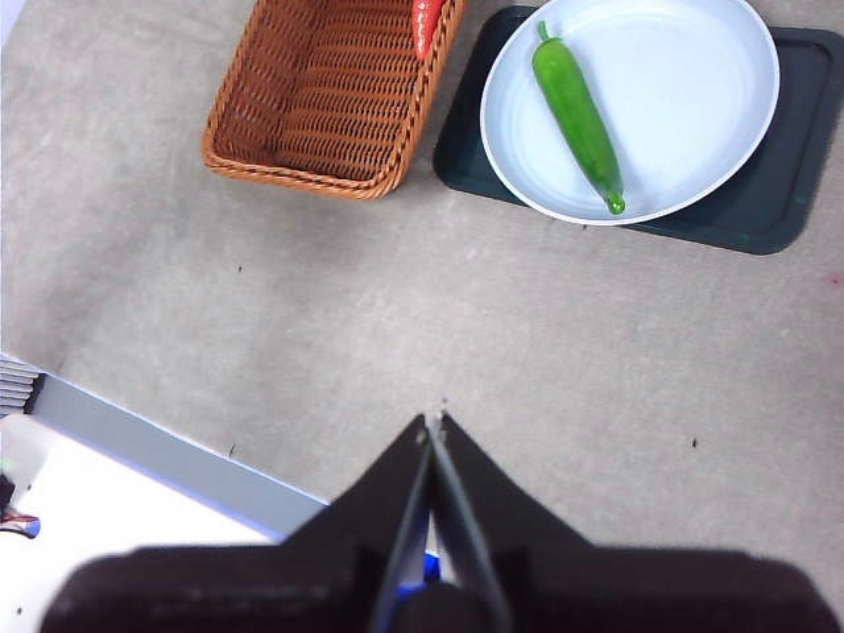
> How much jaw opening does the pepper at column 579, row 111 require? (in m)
0.029 meters.
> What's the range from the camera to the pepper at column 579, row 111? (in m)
0.417 meters.
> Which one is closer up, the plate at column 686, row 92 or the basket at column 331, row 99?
The plate.
